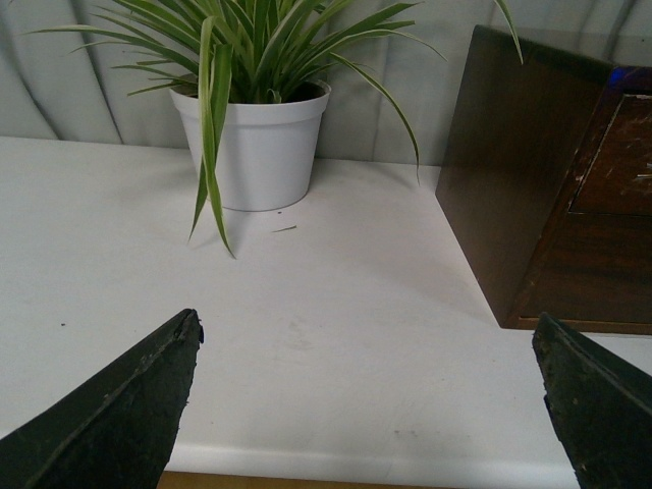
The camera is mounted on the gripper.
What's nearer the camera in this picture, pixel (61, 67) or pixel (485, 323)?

Pixel (485, 323)

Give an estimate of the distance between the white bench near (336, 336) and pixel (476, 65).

0.323 m

